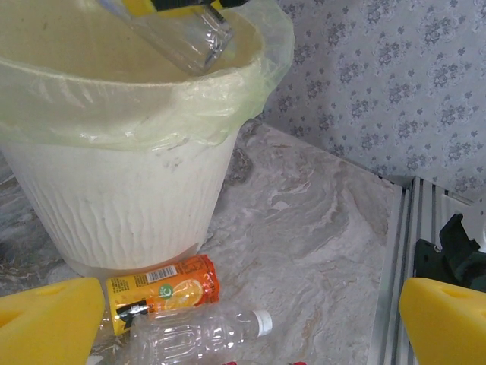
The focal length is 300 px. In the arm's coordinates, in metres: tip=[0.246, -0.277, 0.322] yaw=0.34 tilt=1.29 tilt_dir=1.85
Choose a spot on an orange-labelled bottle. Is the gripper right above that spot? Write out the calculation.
Orange-labelled bottle: at (163, 289)
Where the gripper would land: below the image
Offset right in the image ≈ -0.054 m
Offset up in the image ≈ 0.124 m
Image right, in the arm's axes = (cos(yaw), sin(yaw)) = (cos(0.34), sin(0.34)) = (0.943, 0.333)
Image up, in the arm's axes = (-sin(yaw), cos(yaw)) = (-0.333, 0.943)
Move = offset right × image right + offset up × image up = -0.054 × (0.943, 0.333) + 0.124 × (-0.333, 0.943) = (-0.092, 0.099) m
New position = tip + move = (0.246, -0.277) + (-0.092, 0.099) = (0.154, -0.178) m
Distance to move = √((-0.092)² + 0.099²) = 0.135 m
Lined up (within 0.02 m)? 0.135 ≥ 0.02, so no
